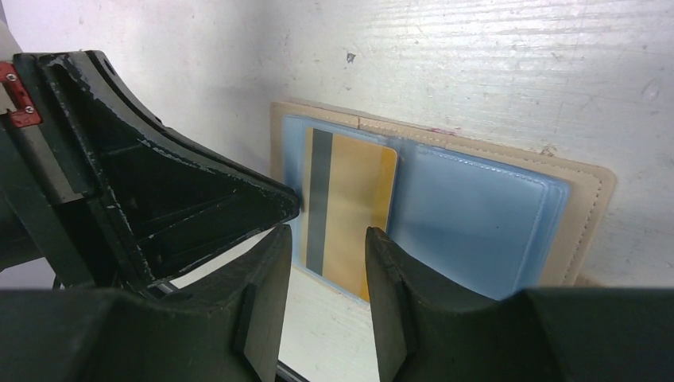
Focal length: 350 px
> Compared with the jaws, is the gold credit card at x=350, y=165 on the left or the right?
right
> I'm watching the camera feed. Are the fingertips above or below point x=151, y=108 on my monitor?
below
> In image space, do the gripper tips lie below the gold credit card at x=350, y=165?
yes
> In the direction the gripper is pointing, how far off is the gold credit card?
about 4.2 centimetres
